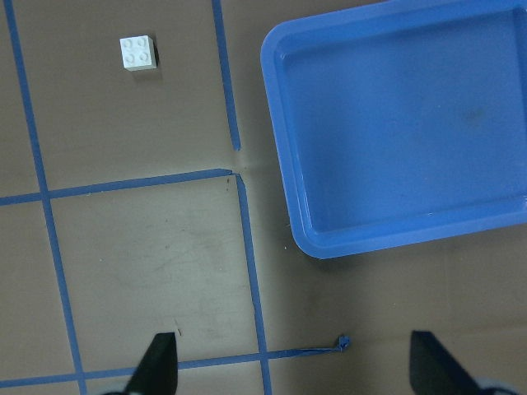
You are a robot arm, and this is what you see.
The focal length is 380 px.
> Would you mind estimating how wide the block at 137,53 is (mm)? Number only.
36
> So how far away from us is the tray at 396,95 in this picture (mm)? Number only.
445
> I want to know how far the block at 137,53 is from the tray at 396,95. Report lengths in mm. Number only.
299
> depth from camera for the block at 137,53
Report lengths in mm. Number only.
427
